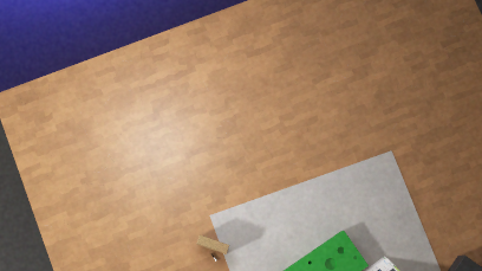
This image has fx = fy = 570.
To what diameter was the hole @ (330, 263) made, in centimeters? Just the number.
2.3
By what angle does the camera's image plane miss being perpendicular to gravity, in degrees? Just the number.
14
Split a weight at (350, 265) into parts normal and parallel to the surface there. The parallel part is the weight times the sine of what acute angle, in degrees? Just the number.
1
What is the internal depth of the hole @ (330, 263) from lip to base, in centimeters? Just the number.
0.6
